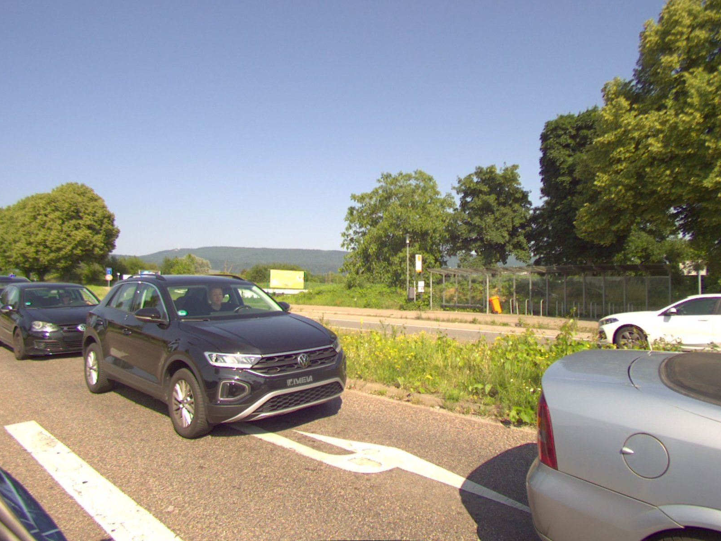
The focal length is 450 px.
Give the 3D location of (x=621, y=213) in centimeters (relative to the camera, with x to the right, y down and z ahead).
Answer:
(1215, -259, 2056)

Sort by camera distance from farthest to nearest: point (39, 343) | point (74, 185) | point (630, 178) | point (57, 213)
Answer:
point (74, 185), point (57, 213), point (630, 178), point (39, 343)

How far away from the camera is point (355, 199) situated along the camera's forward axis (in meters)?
36.8

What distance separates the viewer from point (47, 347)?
8.44m

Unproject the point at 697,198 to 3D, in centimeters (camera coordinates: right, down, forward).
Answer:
(1259, -262, 1644)

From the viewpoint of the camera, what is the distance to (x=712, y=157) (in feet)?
49.2

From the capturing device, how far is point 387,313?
87.1 ft

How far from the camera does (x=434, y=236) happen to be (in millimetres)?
32787

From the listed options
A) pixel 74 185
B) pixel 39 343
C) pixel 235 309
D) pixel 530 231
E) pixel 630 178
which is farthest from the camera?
pixel 74 185

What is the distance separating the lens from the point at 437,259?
34087 mm

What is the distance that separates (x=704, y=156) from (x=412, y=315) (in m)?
14.9

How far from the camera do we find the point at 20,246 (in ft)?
221

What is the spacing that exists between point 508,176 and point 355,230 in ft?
43.2

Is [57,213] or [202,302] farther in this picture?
[57,213]

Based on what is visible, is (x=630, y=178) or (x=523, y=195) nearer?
(x=630, y=178)

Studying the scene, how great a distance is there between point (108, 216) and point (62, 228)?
21.3 ft

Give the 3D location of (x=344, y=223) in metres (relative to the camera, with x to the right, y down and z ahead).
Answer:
(-1.35, -3.93, 38.54)

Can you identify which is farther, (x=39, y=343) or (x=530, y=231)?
(x=530, y=231)

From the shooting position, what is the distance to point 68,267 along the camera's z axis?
221 ft

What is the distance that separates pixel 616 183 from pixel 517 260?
1308 cm

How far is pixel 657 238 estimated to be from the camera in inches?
1381

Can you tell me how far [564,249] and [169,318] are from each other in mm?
29116

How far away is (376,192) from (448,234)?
657 cm
